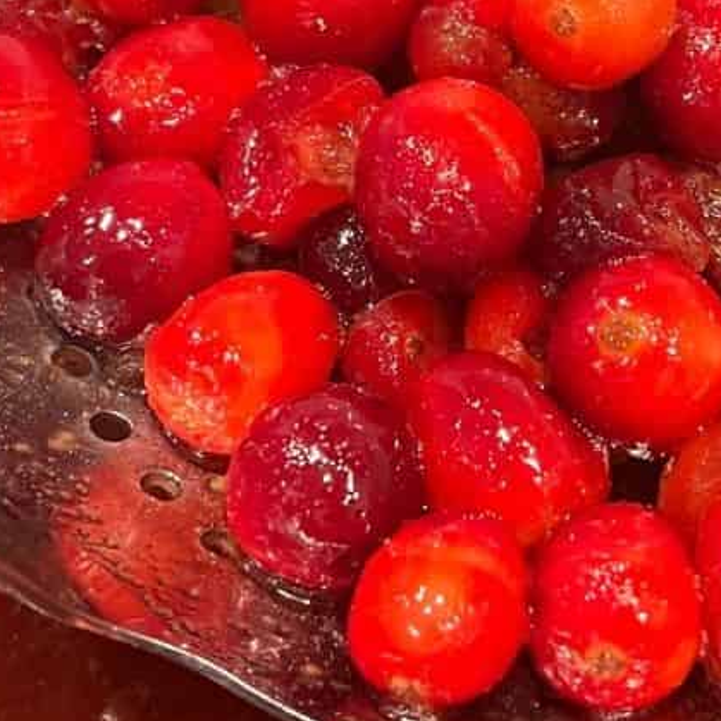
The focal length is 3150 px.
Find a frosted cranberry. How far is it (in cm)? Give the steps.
Pixel: (322, 486)
Edge pixels: (258, 566), (391, 405)
Size in pixels = sqrt((391 - 258)^2 + (566 - 405)^2) = 209 px
Actual size ≈ 1.8 cm
Distance = focal length * actual size / size in pixels = 3150 * 1.8 / 209 = 27.1 cm
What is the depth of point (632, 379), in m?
0.272
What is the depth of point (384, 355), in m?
0.280
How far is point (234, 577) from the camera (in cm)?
27.6
